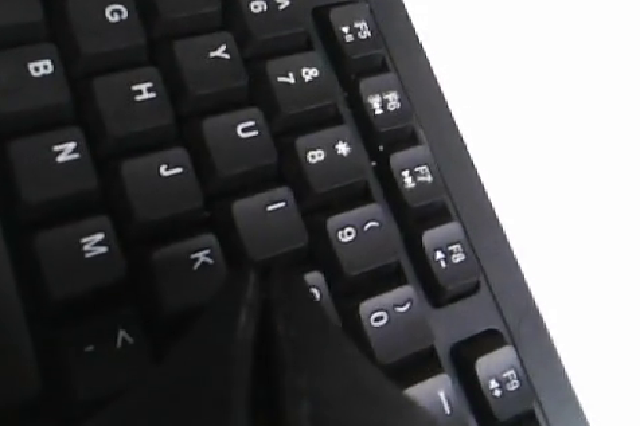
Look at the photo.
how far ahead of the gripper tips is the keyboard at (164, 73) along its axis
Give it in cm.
~4.3 centimetres
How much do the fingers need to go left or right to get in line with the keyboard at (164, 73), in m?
Left: 0.021 metres
